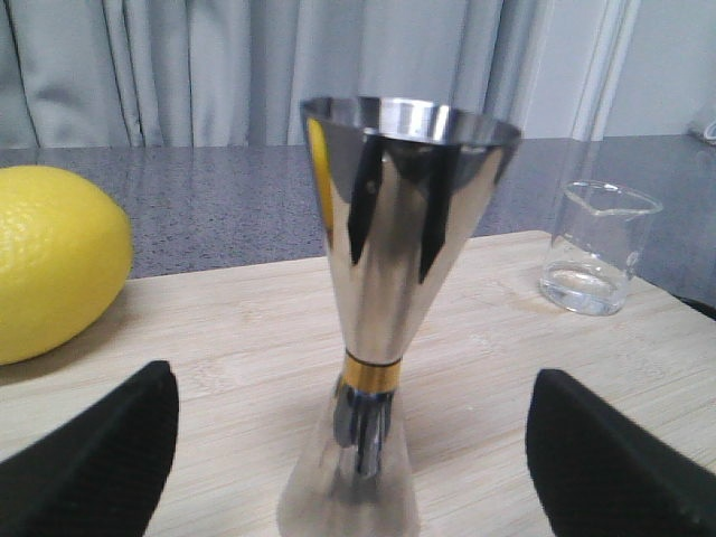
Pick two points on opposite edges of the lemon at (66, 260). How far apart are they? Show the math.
True size ≈ 6.3 cm
Endpoints: (66, 171), (66, 340)
Apparent size = 340 − 171 = 169 px
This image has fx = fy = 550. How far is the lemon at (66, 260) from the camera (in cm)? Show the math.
Distance = focal length × true size / apparent size = 550 × 6.3 / 169 = 20.5 cm
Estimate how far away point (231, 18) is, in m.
0.554
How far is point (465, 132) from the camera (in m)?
0.139
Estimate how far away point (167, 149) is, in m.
0.563
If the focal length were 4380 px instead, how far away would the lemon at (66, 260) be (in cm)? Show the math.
Distance = focal length × true size / apparent size = 4380 × 6.3 / 169 = 163.3 cm
